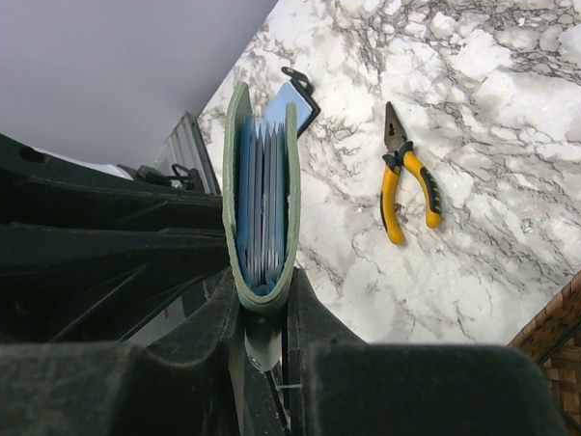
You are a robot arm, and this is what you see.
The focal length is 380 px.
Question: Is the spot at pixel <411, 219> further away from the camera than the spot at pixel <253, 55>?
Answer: no

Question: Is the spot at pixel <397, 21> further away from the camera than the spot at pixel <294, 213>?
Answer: yes

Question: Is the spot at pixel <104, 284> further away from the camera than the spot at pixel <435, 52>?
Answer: no

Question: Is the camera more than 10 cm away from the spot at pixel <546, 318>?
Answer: yes

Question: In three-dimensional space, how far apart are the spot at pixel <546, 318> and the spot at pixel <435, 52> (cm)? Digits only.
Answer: 30.4

